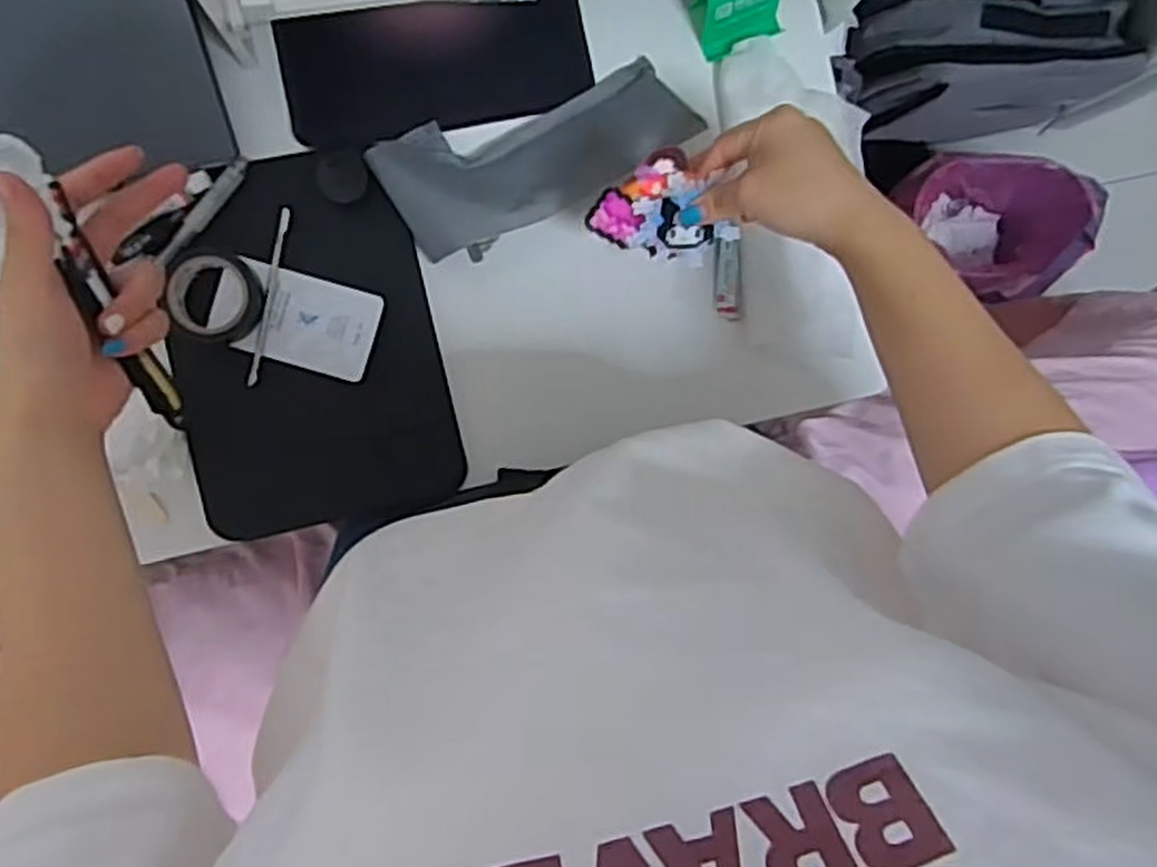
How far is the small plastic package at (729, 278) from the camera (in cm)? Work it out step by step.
Edge pixels: (727, 223), (727, 319)
Physical size ~ 6.9 cm
Size in the image = 319 - 223 = 96 px
Focal length ~ 840 px
Depth = focal length * physical size / size in the image = 840 * 6.9 / 96 = 60.4 cm
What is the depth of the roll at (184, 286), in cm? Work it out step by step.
Edge pixels: (164, 297), (265, 297)
Physical size ~ 6.7 cm
Size in the image = 265 - 164 = 101 px
Depth = focal length * physical size / size in the image = 840 * 6.7 / 101 = 55.7 cm
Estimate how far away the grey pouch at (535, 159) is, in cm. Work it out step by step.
Edge pixels: (392, 204), (690, 107)
Physical size ~ 21.2 cm
Size in the image = sqrt((690 - 392)**2 + (204 - 107)**2) = 313 px
Depth = focal length * physical size / size in the image = 840 * 21.2 / 313 = 56.9 cm
